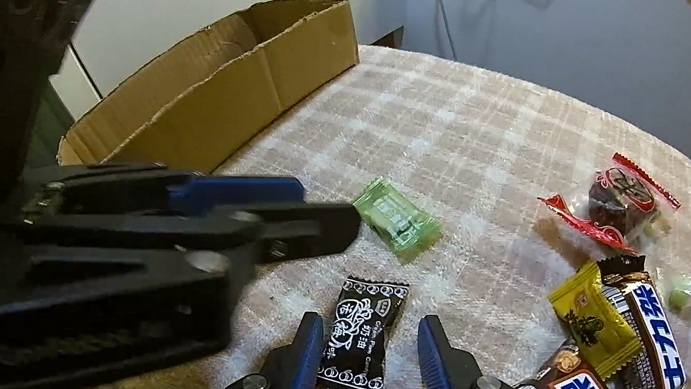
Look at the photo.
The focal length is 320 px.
If this photo were rotated 360 degrees, which side would the cardboard box near 213,90 be on, right or left?
Answer:
left
If a gradient fades the image to black at its top edge, which of the black packet near 352,367 or the green packet near 404,226 would be dimmed more?
Answer:
the green packet
